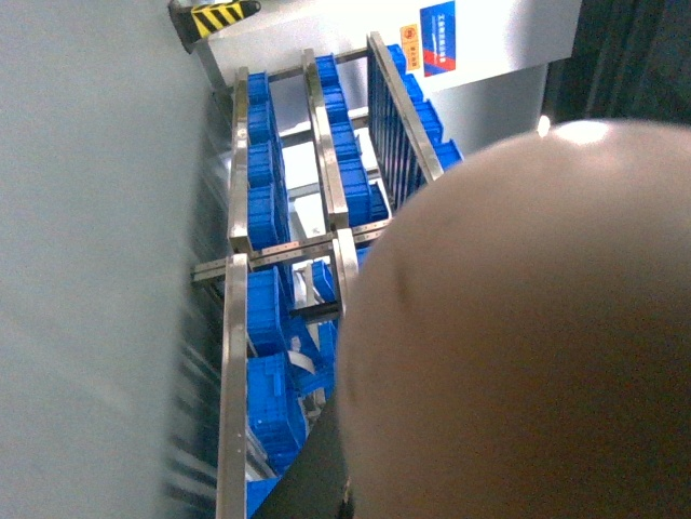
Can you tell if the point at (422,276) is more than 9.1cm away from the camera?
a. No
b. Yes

a.

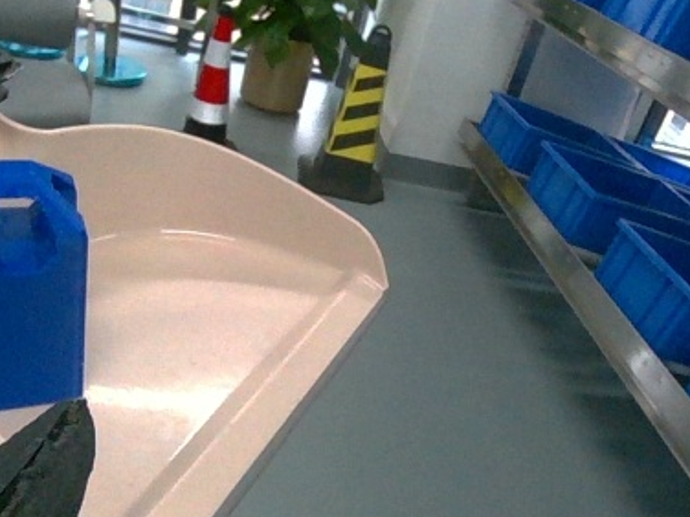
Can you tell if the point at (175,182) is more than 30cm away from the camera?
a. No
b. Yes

b.

